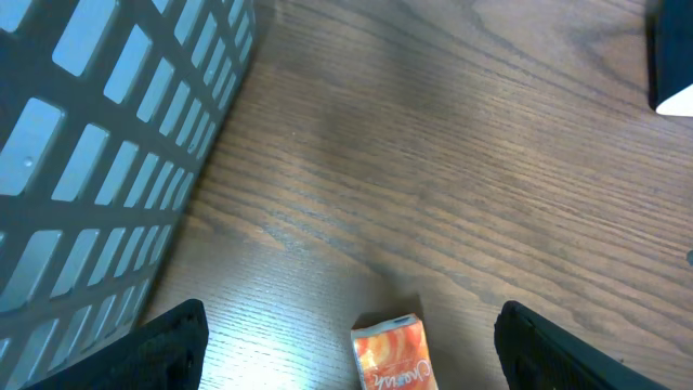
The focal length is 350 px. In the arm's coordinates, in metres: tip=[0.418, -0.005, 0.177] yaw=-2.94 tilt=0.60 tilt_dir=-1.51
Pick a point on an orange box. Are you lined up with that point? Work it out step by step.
Orange box: at (391, 347)
Going straight down, the gripper lands at: (325, 271)
Error right in the picture ≈ 0.046 m
Error up in the picture ≈ -0.050 m
Picture right, in the arm's axes = (cos(yaw), sin(yaw)) = (cos(-2.94), sin(-2.94)) = (-0.980, -0.200)
Picture up, in the arm's axes = (-sin(yaw), cos(yaw)) = (0.200, -0.980)
Move = error right × picture right + error up × picture up = 0.046 × (-0.980, -0.200) + (-0.050) × (0.200, -0.980) = (-0.055, 0.040) m
New position = tip + move = (0.418, -0.005) + (-0.055, 0.040) = (0.363, 0.035) m
Length of the move = √((-0.055)² + 0.040²) = 0.068 m
Lined up (within 0.02 m)? 0.068 ≥ 0.02, so no
